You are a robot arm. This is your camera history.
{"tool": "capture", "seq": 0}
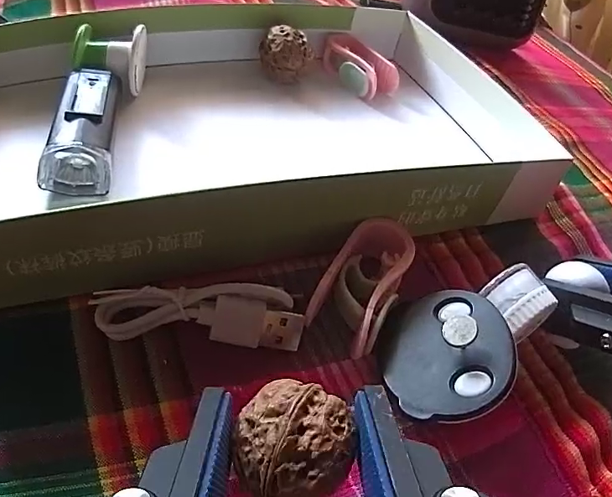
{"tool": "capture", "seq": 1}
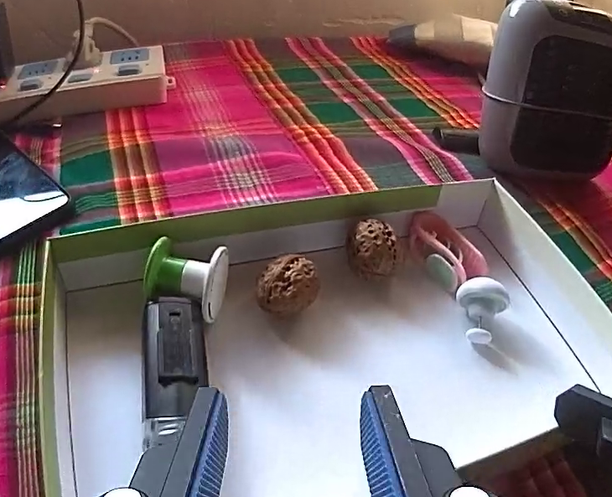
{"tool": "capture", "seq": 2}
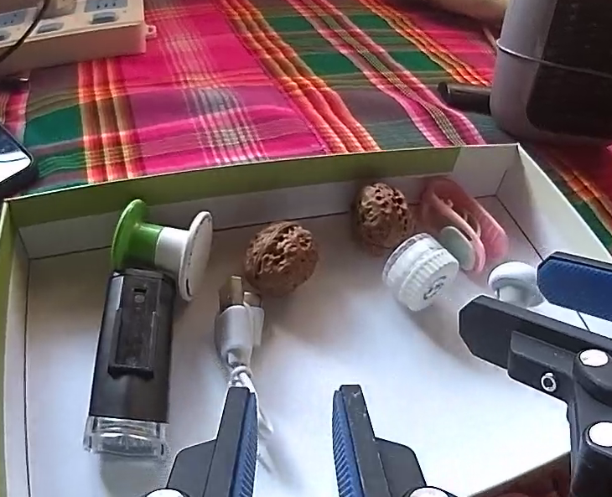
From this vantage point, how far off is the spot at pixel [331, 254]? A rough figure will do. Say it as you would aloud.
nine inches
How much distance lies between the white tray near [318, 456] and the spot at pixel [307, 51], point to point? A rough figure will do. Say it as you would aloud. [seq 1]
seventeen inches
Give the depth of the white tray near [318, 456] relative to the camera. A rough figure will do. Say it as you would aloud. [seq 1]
seven inches
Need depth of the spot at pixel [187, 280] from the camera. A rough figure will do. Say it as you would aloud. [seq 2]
seven inches
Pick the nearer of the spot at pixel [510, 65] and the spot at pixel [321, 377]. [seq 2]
the spot at pixel [321, 377]
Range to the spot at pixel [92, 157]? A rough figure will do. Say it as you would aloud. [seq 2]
ten inches
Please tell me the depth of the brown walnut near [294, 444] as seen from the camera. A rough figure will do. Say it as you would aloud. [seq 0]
four inches
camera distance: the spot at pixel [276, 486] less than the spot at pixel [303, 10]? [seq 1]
yep
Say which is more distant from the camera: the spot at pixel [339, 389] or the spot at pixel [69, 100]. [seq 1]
the spot at pixel [69, 100]
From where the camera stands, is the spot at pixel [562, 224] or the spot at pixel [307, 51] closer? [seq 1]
the spot at pixel [562, 224]
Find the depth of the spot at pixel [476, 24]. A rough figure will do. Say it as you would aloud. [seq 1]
nineteen inches
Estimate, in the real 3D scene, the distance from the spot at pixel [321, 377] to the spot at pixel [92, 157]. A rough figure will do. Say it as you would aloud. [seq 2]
seven inches
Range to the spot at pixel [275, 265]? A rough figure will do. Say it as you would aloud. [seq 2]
eight inches
